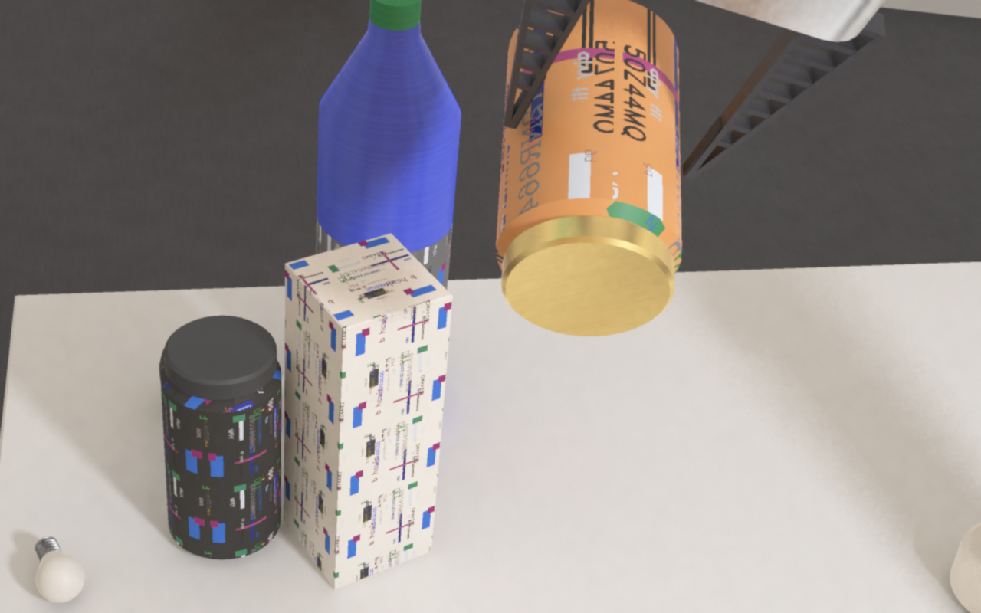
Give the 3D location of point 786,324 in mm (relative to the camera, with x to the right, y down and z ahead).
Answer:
(229, 14, 1240)

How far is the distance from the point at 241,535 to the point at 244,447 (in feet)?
0.233

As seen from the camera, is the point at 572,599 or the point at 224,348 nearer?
the point at 224,348

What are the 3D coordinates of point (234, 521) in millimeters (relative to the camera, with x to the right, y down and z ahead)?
(-155, 130, 968)

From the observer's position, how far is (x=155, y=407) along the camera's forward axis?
1.102 metres

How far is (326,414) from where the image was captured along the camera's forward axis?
914 mm

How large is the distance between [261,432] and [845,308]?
531mm

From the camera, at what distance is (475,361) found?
117.2 centimetres

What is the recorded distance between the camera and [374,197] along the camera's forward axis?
977 millimetres

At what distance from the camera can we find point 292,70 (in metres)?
3.016

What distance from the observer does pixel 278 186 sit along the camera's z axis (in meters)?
2.692

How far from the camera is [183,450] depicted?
0.939 meters

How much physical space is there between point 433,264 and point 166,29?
7.288 ft

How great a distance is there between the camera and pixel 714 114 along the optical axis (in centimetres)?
301.2

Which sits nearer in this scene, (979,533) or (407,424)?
(407,424)

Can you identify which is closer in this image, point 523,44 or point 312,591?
point 523,44

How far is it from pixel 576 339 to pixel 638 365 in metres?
0.052
